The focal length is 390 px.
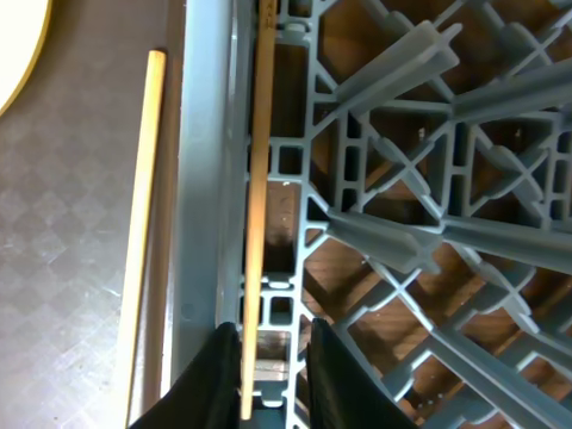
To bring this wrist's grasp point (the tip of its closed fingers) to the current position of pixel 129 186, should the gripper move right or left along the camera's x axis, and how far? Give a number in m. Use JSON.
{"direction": "left", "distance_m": 0.066}

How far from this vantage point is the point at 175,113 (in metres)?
0.168

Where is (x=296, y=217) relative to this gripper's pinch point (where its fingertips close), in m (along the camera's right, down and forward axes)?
(0.010, -0.033, 0.085)

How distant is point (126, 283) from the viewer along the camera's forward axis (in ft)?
0.577

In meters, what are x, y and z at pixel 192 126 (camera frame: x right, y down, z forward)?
(-0.022, -0.020, 0.088)

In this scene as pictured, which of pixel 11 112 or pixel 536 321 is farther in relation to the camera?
pixel 536 321

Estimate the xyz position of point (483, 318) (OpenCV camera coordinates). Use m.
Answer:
(0.099, 0.052, 0.199)

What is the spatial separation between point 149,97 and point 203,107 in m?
0.097

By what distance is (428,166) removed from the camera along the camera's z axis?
185 millimetres

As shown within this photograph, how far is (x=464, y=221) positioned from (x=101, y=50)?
17.8 centimetres

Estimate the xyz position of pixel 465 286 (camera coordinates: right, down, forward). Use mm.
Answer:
(89, 36, 197)

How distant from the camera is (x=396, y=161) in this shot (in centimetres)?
17.5

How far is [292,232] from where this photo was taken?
0.596 ft

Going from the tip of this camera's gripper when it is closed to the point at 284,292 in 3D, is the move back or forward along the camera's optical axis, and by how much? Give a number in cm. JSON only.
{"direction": "forward", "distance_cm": 7.8}

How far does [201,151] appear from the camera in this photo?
88mm

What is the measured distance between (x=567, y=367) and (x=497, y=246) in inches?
3.04

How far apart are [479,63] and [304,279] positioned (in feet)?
0.430

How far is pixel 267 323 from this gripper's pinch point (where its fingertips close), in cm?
8.1

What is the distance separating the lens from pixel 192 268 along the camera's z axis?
8.9 centimetres

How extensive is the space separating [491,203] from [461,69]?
0.065 meters

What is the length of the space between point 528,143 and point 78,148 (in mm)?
211

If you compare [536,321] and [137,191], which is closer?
[137,191]

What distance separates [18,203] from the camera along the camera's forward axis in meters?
0.168

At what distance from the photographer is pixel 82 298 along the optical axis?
6.87 inches
